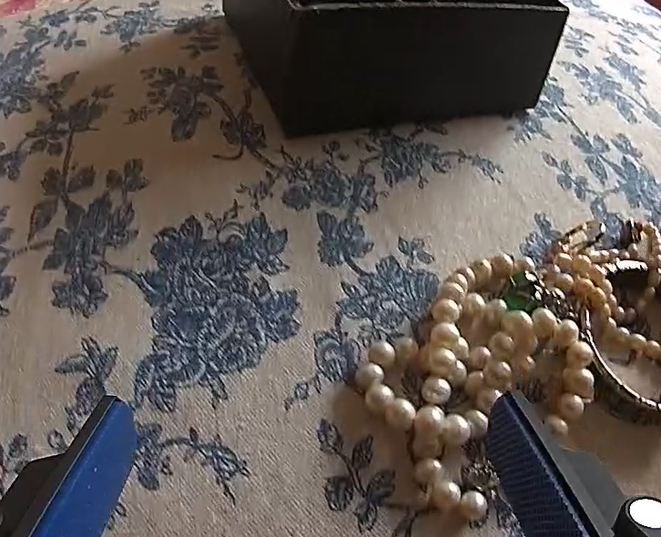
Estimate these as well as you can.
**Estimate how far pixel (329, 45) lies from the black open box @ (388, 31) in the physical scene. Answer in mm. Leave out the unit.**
23

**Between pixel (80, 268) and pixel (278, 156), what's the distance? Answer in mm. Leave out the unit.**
87

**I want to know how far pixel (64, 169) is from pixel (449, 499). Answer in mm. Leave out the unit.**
176

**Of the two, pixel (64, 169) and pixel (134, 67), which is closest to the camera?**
pixel (64, 169)

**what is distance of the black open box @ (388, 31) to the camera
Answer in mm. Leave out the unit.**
192

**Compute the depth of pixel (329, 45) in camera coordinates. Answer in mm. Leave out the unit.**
189

